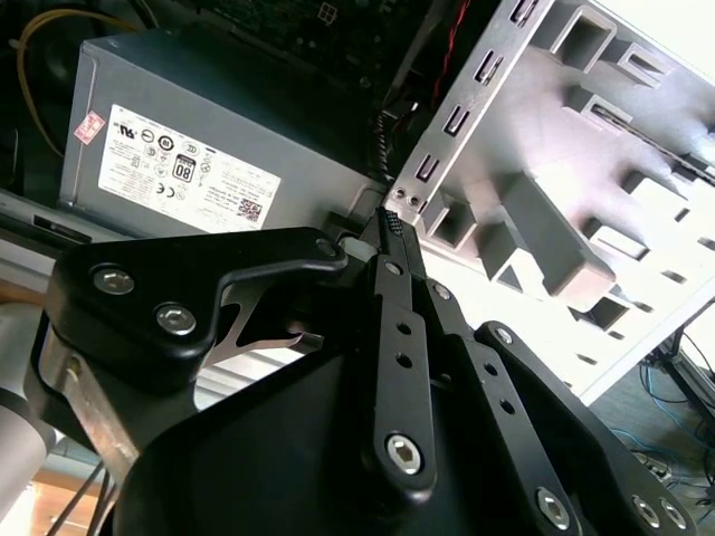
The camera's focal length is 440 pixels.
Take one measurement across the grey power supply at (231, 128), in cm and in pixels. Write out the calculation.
Physical span ≈ 16.7 cm
Opposite edges: (69, 139), (368, 120)
Span in the image = √((368 − 69)² + (139 − 120)²) = 300 px
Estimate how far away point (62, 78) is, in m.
0.323
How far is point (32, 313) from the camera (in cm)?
43.8
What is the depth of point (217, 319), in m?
0.081
